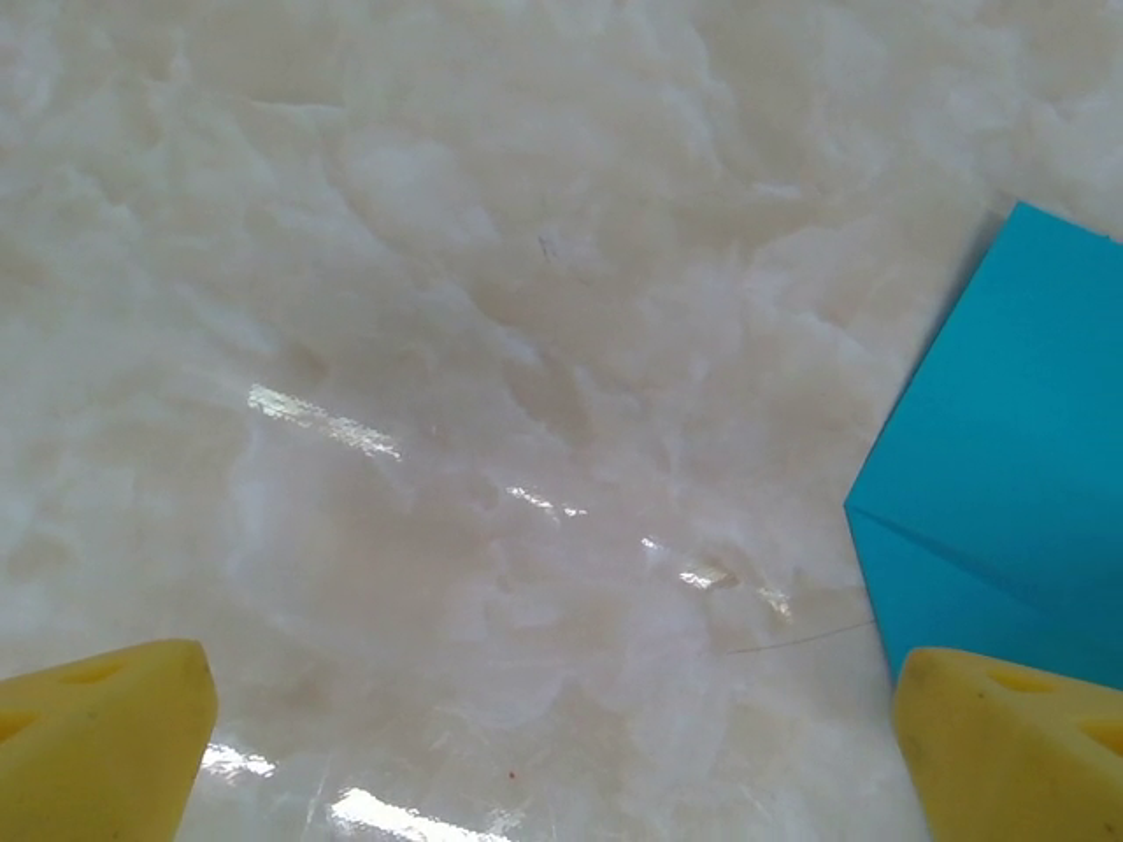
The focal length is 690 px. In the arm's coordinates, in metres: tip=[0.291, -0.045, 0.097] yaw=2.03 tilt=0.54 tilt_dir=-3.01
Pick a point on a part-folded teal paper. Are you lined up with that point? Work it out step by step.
Part-folded teal paper: pixel (985, 504)
Where the gripper would land: (491, 575)
Error right in the image ≈ 0.143 m
Error up in the image ≈ 0.018 m
Image right, in the arm's axes = (cos(yaw), sin(yaw)) = (cos(2.03), sin(2.03)) = (-0.443, 0.896)
Image up, in the arm's axes = (-sin(yaw), cos(yaw)) = (-0.896, -0.443)
Move = error right × image right + error up × image up = 0.143 × (-0.443, 0.896) + 0.018 × (-0.896, -0.443) = (-0.079, 0.120) m
New position = tip + move = (0.291, -0.045) + (-0.079, 0.120) = (0.212, 0.075) m
Distance to move = √((-0.079)² + 0.120²) = 0.144 m
Lined up (within 0.02 m)? 0.144 ≥ 0.02, so no
